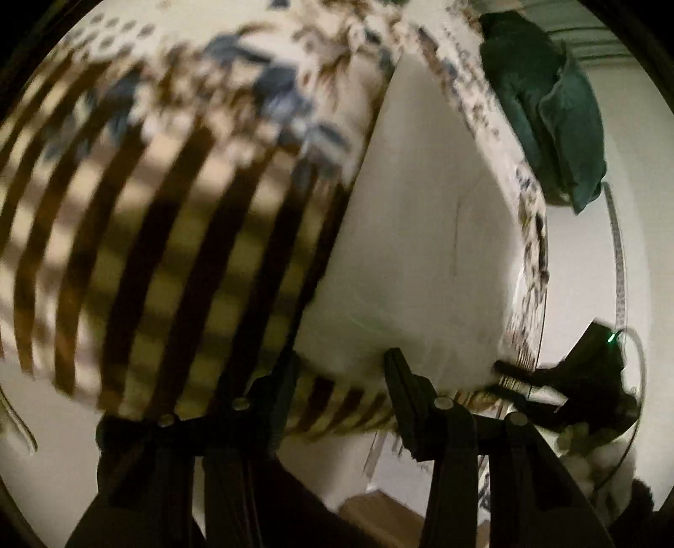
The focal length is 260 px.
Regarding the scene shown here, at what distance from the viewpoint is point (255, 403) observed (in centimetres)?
7.7

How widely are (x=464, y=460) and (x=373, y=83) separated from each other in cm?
24.6

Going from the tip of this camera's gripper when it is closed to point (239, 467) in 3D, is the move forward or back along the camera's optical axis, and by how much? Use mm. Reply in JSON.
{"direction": "back", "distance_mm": 80}

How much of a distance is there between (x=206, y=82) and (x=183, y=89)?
0.045 feet

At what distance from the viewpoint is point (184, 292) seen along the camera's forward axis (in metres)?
0.098

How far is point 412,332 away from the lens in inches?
5.99

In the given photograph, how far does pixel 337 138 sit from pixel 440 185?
0.084 m

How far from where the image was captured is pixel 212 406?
4.28 inches

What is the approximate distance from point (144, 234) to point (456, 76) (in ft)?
1.521

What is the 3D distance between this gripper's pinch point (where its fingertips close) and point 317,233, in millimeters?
64

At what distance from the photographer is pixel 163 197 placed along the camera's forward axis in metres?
0.088

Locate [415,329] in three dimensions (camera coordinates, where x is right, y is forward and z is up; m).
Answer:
(0.047, 0.154, -0.029)

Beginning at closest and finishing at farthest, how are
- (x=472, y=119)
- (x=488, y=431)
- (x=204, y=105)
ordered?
(x=488, y=431), (x=204, y=105), (x=472, y=119)

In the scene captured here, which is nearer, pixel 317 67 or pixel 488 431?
pixel 488 431

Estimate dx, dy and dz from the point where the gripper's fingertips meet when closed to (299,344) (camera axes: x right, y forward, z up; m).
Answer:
(-0.021, 0.003, 0.003)

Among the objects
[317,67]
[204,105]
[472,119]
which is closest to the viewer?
[204,105]

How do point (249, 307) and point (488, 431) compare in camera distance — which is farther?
point (249, 307)

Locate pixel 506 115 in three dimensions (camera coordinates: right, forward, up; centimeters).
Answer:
(41.7, 43.7, 42.0)

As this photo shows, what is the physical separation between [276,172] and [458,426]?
0.136m

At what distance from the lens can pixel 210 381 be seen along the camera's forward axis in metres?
0.107

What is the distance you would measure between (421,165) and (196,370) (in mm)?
188

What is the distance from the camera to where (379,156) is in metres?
0.149

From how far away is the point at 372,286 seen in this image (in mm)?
142

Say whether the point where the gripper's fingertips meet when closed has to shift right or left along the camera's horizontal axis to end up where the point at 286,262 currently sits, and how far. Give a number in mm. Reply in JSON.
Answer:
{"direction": "left", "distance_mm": 27}

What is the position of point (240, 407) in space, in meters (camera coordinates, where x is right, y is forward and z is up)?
(-0.033, 0.074, -0.041)

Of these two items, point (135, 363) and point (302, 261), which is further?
point (302, 261)

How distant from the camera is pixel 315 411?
15.0cm
